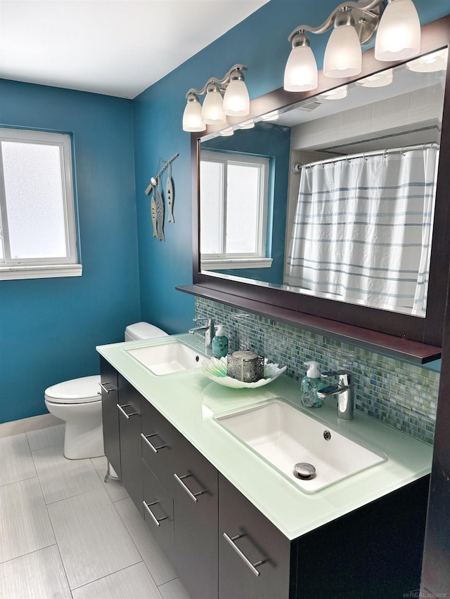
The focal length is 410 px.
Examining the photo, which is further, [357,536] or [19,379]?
[19,379]

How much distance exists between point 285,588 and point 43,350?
2.51 meters

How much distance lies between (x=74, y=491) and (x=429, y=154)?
2382mm

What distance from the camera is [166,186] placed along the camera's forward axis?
2.62m

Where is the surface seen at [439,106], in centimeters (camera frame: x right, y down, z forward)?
(56, -50, 108)

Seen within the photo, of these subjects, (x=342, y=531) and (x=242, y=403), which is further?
(x=242, y=403)

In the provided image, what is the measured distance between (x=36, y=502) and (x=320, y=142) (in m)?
2.28

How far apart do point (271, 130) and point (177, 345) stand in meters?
1.22

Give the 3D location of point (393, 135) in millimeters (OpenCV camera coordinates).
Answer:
(489, -478, 1205)

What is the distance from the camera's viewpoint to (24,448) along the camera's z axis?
9.12ft

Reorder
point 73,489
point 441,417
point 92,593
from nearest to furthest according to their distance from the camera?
1. point 441,417
2. point 92,593
3. point 73,489

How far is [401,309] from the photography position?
1.22m

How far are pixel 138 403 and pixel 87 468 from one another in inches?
44.6

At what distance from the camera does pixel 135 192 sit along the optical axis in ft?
10.3

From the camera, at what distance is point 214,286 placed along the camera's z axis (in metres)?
2.15

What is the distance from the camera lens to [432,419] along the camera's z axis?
1.21 m

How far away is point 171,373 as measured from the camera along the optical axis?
5.92 feet

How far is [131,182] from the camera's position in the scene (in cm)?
313

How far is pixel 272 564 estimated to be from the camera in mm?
966

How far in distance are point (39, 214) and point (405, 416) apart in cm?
265

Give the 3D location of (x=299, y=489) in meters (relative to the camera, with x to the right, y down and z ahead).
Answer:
(0.18, 0.47, 1.03)

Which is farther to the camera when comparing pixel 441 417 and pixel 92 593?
pixel 92 593

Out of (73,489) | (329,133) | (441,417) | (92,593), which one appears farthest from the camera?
(73,489)
